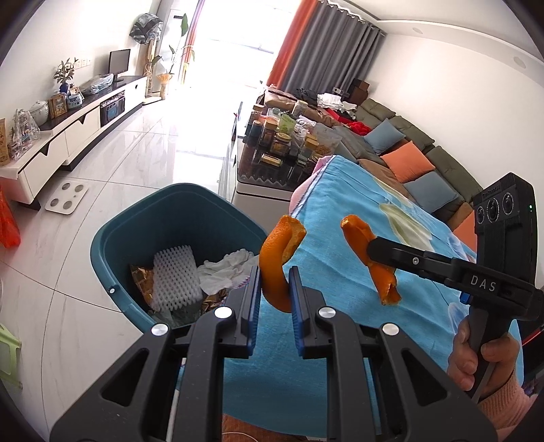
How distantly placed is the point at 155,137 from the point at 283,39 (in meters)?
2.583

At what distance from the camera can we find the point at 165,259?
0.981 feet

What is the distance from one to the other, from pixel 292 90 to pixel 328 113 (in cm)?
99.2

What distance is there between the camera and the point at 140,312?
15.4cm

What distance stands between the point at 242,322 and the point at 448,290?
14.65 inches

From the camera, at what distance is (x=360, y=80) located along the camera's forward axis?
2.945 meters

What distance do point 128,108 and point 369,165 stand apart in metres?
2.489

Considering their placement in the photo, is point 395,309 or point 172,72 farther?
point 172,72

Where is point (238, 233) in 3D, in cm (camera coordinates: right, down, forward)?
(-5.1, 1.9, 29.4)

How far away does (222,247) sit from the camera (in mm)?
313

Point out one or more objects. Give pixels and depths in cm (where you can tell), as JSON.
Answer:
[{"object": "pink sleeve", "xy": [506, 404]}, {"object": "teal trash bin", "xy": [115, 238], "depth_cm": 21.3}, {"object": "blue cloth", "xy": [340, 238]}]

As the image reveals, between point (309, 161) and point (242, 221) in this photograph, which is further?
point (309, 161)

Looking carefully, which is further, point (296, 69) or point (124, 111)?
point (296, 69)

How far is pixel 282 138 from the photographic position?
1.012 m

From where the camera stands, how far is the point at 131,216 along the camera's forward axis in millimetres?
232

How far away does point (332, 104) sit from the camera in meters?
2.533

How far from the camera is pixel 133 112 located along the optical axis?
1.774m

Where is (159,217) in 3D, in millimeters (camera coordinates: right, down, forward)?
(-170, -3, 277)
